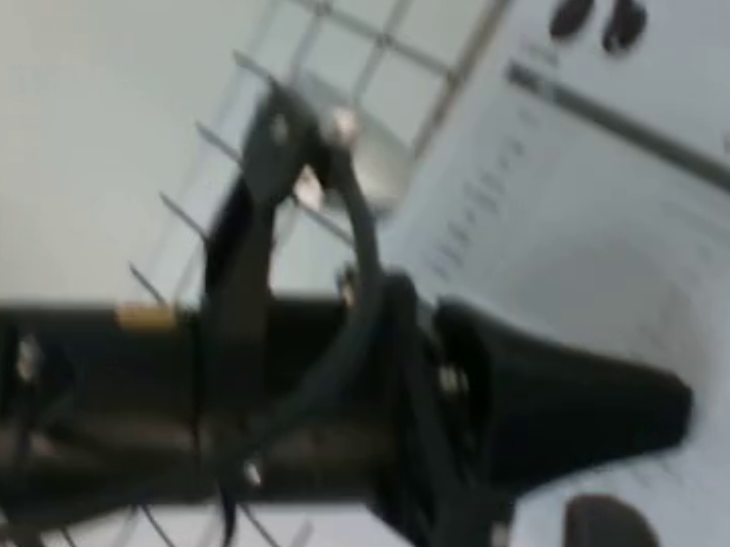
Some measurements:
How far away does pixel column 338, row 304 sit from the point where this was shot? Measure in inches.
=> Depth: 14 inches.
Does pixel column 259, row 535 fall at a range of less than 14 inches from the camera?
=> No.
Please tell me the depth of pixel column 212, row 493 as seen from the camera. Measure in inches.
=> Approximately 12 inches.
